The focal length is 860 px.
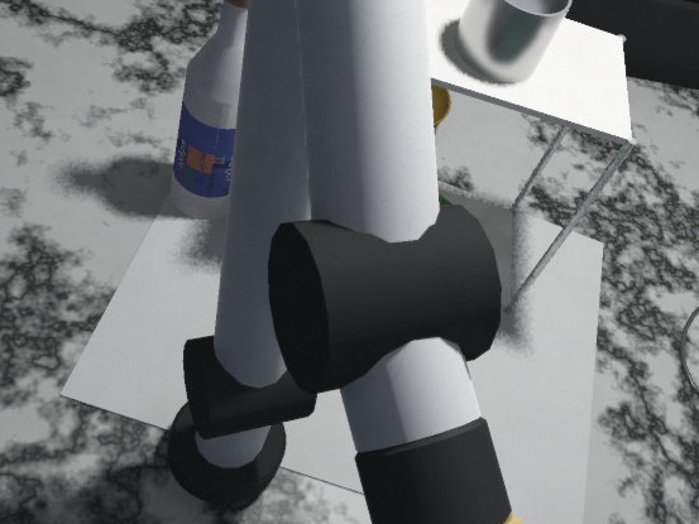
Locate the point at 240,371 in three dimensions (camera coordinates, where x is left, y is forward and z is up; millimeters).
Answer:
(83, 674, -85)

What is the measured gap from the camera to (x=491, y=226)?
3.589 ft

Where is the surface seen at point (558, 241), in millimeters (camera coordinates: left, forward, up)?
(-225, 913, 22)

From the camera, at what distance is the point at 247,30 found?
0.511 metres

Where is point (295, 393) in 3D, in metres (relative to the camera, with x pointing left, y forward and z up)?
(0.043, 0.701, -0.106)

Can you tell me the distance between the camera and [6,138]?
0.999 m

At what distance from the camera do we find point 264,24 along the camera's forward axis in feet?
1.600

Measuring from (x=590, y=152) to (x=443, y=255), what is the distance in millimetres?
920

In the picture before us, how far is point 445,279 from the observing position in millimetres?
394

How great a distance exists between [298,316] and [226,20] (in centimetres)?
47.7

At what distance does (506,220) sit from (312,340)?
753 mm

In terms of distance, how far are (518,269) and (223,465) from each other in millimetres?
466

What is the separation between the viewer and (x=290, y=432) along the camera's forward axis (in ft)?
2.857

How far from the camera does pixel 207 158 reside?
36.06 inches

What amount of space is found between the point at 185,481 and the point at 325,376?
45.8 cm

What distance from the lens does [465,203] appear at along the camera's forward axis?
1106 mm

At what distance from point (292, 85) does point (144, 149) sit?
57.4 centimetres

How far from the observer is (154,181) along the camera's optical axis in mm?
1015
